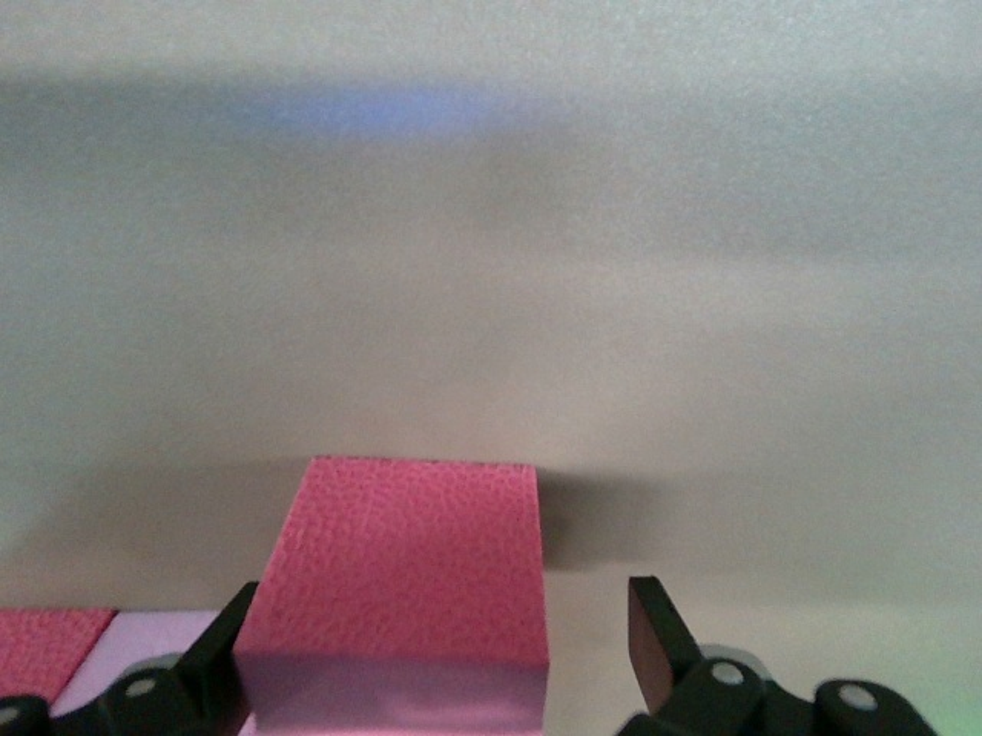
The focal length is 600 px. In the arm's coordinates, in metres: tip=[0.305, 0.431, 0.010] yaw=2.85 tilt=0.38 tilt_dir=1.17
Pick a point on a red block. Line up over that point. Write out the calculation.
Red block: pixel (402, 575)
Where the gripper would land: (459, 551)
Gap right in the picture ~ -0.008 m
Gap up in the picture ~ 0.031 m, ignoring height (the point only appears below the landing spot because of the viewpoint)
Picture right, in the arm's axes = (cos(yaw), sin(yaw)) = (cos(2.85), sin(2.85)) = (-0.958, 0.287)
Picture up, in the arm's axes = (-sin(yaw), cos(yaw)) = (-0.287, -0.958)
Move = gap right * picture right + gap up * picture up = -0.008 * (-0.958, 0.287) + 0.031 * (-0.287, -0.958) = (-0.001, -0.032) m
New position = tip + move = (0.305, 0.431) + (-0.001, -0.032) = (0.304, 0.399) m
Distance to move = sqrt((-0.001)**2 + (-0.032)**2) = 0.032 m
Lined up already (within 0.02 m)? 0.032 >= 0.02, so no
